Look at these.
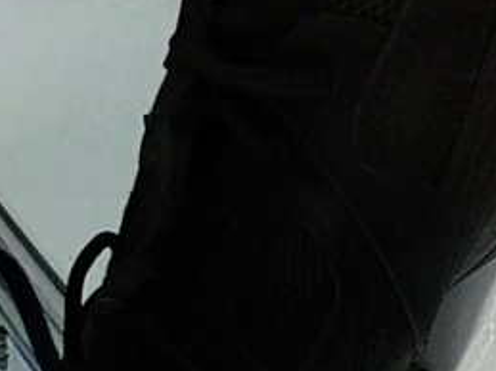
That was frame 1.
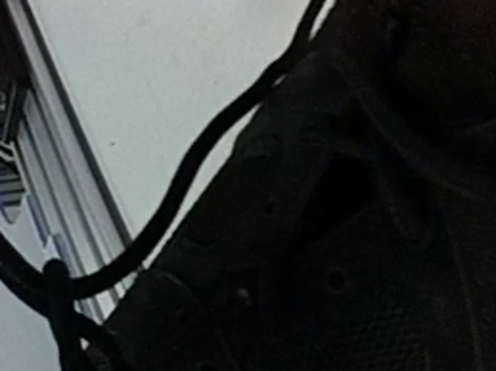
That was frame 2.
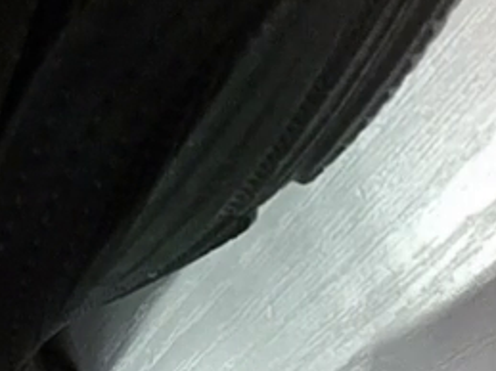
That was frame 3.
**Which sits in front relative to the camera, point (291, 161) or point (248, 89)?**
point (248, 89)

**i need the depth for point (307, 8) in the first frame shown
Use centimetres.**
10.5

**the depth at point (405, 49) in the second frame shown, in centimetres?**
10.4

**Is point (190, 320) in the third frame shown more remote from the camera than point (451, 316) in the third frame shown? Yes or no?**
Yes

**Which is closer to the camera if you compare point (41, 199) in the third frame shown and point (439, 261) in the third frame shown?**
point (41, 199) in the third frame shown

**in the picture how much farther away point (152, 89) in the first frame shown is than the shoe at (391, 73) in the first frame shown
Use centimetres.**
16.4

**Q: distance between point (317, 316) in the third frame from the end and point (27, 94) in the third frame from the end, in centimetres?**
29.0

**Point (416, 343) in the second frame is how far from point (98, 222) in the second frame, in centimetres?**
28.5

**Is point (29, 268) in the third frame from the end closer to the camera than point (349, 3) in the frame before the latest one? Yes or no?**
No

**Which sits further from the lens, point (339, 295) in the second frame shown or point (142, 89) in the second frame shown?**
point (142, 89) in the second frame shown

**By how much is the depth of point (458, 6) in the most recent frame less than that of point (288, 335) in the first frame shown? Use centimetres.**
4.0

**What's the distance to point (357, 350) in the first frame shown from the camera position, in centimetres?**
12.0

